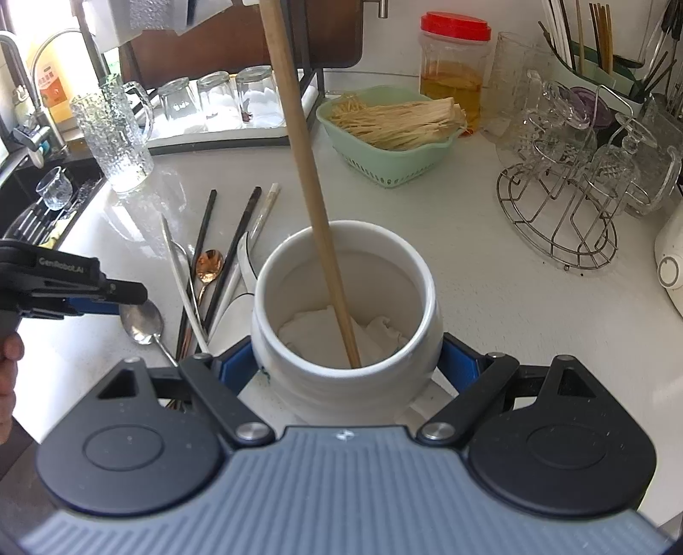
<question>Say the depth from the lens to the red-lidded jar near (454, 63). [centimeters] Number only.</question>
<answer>32.1</answer>
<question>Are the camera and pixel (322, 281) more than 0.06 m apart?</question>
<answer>Yes</answer>
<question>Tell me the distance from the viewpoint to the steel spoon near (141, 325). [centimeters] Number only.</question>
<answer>23.5</answer>
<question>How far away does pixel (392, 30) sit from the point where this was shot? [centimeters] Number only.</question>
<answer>36.8</answer>
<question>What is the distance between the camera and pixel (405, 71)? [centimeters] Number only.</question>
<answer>42.7</answer>
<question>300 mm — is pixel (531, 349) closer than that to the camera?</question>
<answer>Yes</answer>
